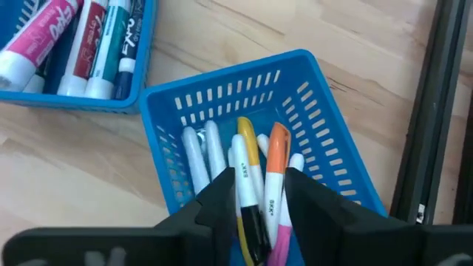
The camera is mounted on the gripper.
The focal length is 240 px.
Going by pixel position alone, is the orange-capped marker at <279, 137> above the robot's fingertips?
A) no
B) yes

B

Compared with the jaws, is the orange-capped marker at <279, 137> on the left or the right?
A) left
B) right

B

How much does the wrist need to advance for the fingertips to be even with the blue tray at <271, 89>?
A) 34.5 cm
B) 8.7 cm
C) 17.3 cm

B

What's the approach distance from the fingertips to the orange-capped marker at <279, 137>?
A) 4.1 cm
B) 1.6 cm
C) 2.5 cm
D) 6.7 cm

D

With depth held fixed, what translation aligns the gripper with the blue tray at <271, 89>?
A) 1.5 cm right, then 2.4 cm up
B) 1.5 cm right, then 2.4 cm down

A

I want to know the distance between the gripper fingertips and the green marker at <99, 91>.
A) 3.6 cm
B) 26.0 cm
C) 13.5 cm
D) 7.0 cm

C

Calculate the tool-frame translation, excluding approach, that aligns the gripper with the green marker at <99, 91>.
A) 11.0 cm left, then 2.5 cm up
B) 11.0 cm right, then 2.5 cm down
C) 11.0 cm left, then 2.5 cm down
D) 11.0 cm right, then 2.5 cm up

A

